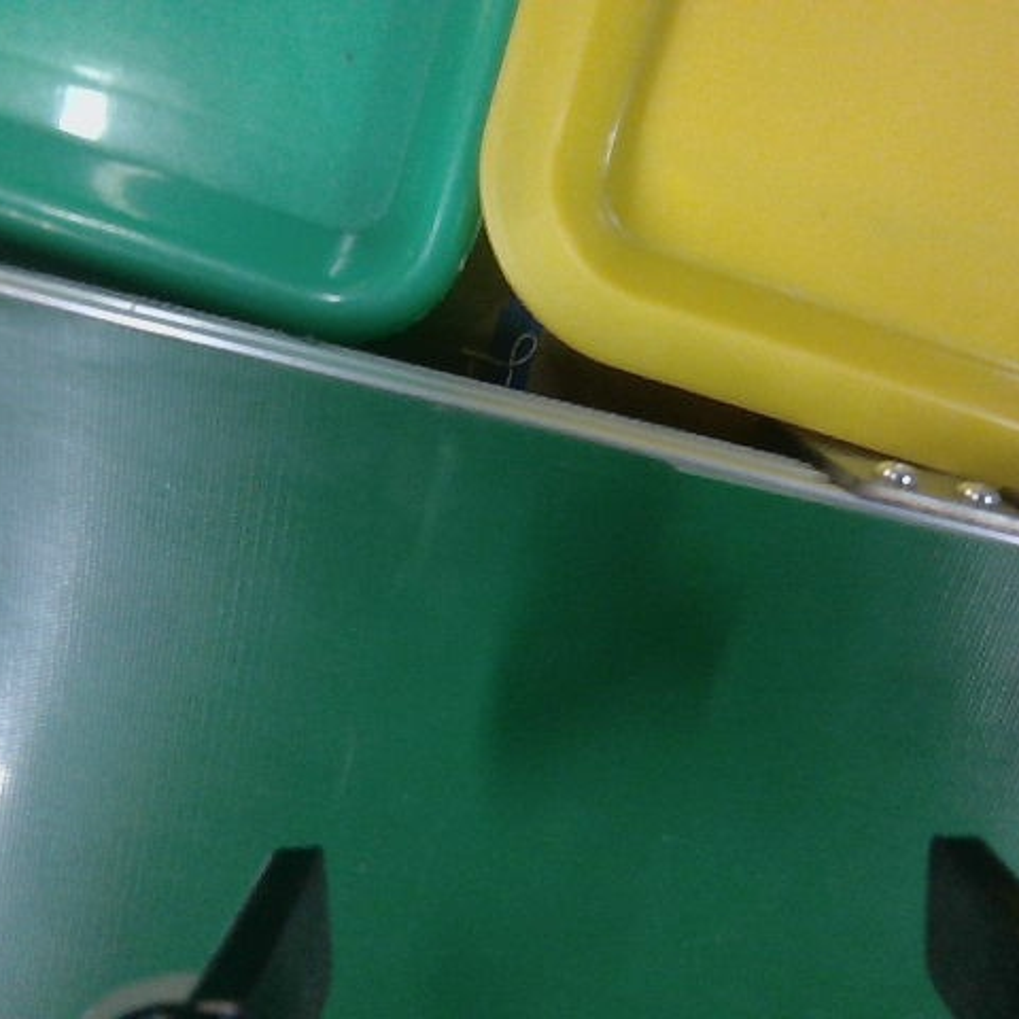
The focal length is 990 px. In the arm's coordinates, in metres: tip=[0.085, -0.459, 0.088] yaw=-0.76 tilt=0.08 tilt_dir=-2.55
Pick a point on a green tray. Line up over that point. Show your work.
Green tray: at (253, 160)
Going straight down, the gripper lands at: (614, 800)
Error right in the picture ≈ -0.076 m
Error up in the picture ≈ 0.124 m
Picture right, in the arm's axes = (cos(yaw), sin(yaw)) = (cos(-0.76), sin(-0.76)) = (0.725, -0.689)
Picture up, in the arm's axes = (-sin(yaw), cos(yaw)) = (0.689, 0.725)
Move = error right × picture right + error up × picture up = -0.076 × (0.725, -0.689) + 0.124 × (0.689, 0.725) = (0.030, 0.142) m
New position = tip + move = (0.085, -0.459) + (0.030, 0.142) = (0.115, -0.317) m
Distance to move = √(0.030² + 0.142²) = 0.145 m
Already lined up (within 0.02 m)? 0.145 ≥ 0.02, so no
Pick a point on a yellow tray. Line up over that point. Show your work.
Yellow tray: at (909, 228)
Going straight down, the gripper lands at: (614, 800)
Error right in the picture ≈ 0.068 m
Error up in the picture ≈ 0.106 m
Picture right, in the arm's axes = (cos(yaw), sin(yaw)) = (cos(-0.76), sin(-0.76)) = (0.725, -0.689)
Picture up, in the arm's axes = (-sin(yaw), cos(yaw)) = (0.689, 0.725)
Move = error right × picture right + error up × picture up = 0.068 × (0.725, -0.689) + 0.106 × (0.689, 0.725) = (0.122, 0.030) m
New position = tip + move = (0.085, -0.459) + (0.122, 0.030) = (0.207, -0.429) m
Distance to move = √(0.122² + 0.030²) = 0.126 m
Already lined up (within 0.02 m)? 0.126 ≥ 0.02, so no
